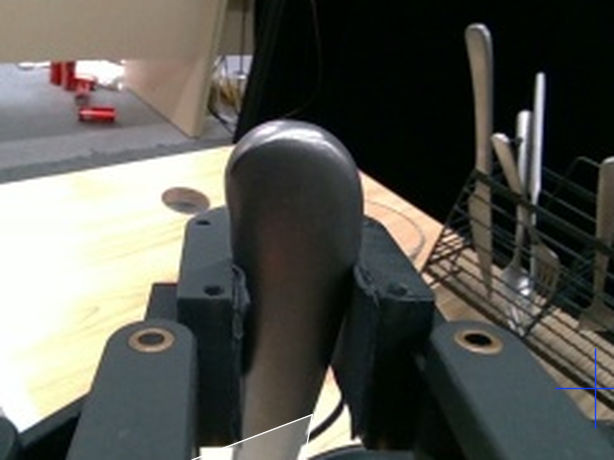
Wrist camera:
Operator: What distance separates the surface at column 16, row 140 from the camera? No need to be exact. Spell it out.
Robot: Six feet
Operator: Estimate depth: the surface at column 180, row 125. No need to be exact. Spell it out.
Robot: Seven feet
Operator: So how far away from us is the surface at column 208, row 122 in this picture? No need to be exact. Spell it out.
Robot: Seven feet
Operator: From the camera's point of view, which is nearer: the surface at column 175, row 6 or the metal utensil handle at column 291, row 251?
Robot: The metal utensil handle at column 291, row 251
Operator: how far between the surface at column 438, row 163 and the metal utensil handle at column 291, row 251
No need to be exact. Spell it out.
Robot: Five feet
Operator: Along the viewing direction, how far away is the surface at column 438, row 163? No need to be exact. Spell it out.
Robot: Five feet
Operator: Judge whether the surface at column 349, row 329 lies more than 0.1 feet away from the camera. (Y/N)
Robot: Y
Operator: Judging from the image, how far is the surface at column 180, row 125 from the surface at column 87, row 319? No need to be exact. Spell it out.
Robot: Six feet
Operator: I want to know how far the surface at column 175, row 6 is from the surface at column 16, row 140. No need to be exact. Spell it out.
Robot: Two feet
